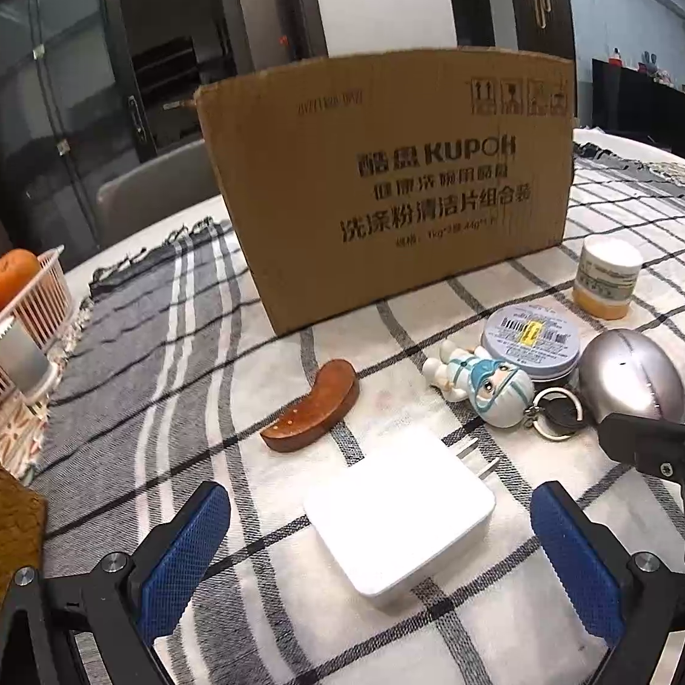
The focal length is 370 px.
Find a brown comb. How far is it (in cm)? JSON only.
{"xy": [335, 390], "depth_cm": 17.3}
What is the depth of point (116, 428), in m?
0.187
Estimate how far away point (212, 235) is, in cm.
38.5
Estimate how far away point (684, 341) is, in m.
0.172
